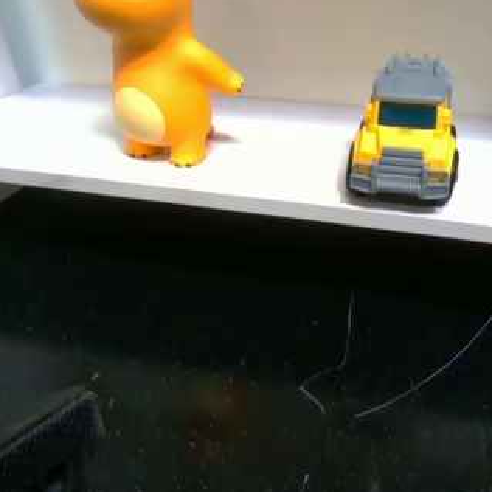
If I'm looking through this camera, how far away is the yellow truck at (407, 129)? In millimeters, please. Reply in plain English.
Along the camera's viewing axis, the yellow truck at (407, 129) is 268 mm out.

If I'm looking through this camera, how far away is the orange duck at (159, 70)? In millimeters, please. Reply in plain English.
Along the camera's viewing axis, the orange duck at (159, 70) is 307 mm out.

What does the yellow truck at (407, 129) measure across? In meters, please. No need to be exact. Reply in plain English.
From the image, the width of the yellow truck at (407, 129) is estimated at 0.05 m.

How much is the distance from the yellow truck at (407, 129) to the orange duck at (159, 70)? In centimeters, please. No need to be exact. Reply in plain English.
Going straight from the yellow truck at (407, 129) to the orange duck at (159, 70) covers 16 cm.

